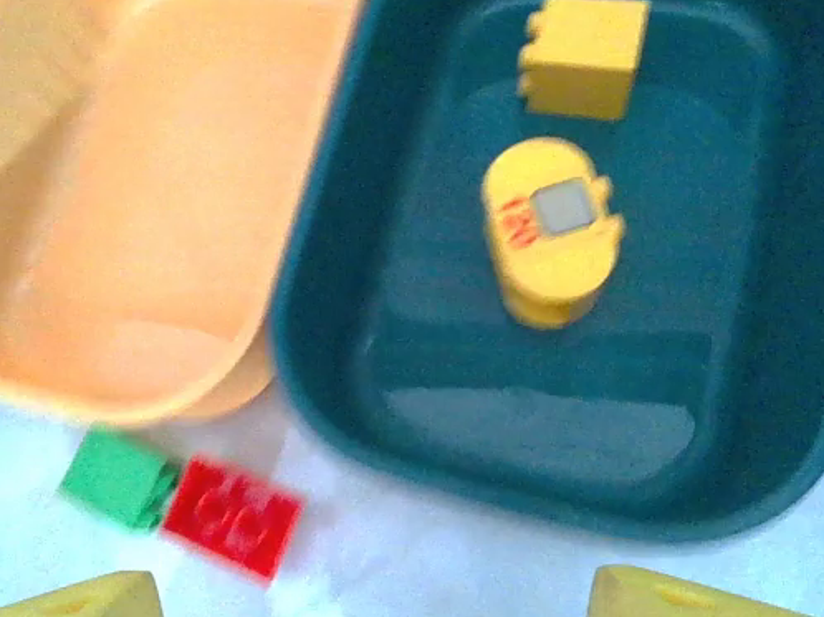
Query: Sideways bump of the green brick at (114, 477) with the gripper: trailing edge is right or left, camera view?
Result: Right
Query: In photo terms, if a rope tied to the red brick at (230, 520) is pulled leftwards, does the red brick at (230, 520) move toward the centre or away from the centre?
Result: Away from the centre
